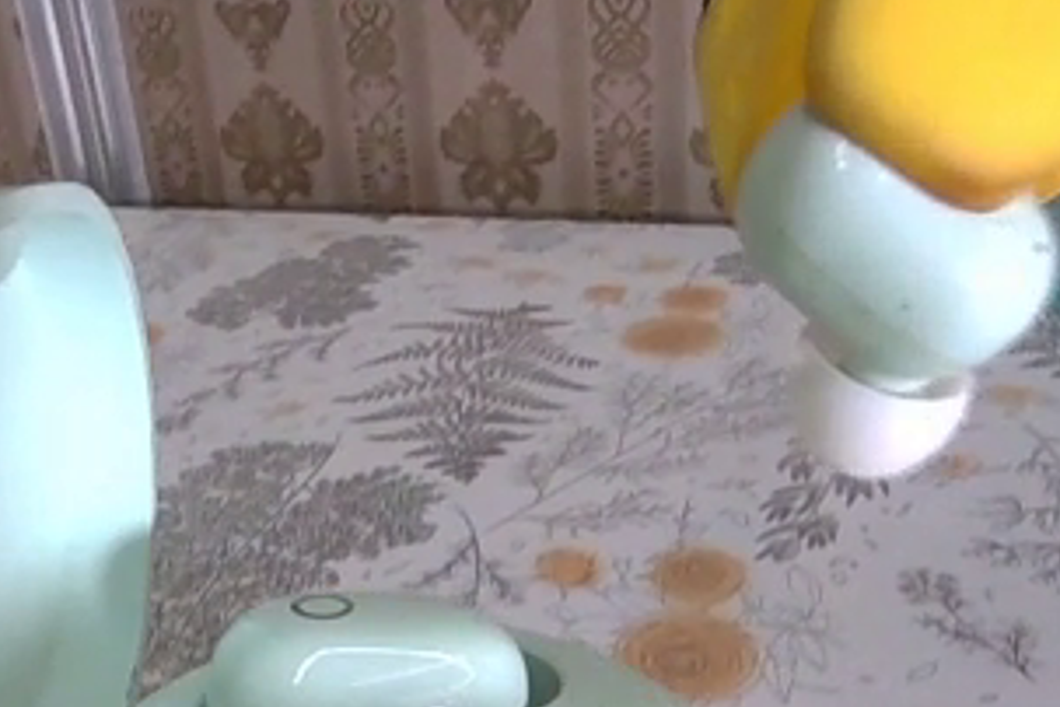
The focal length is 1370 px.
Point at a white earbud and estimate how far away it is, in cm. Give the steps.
Location: (330, 687)
Opposite edges: (208, 689), (526, 689)
Size in the image = 526 - 208 = 318 px
Actual size ~ 2.0 cm
Depth = focal length * actual size / size in the image = 1370 * 2.0 / 318 = 8.6 cm
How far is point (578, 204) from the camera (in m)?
0.75
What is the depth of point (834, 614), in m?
0.38
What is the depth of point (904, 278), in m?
0.09
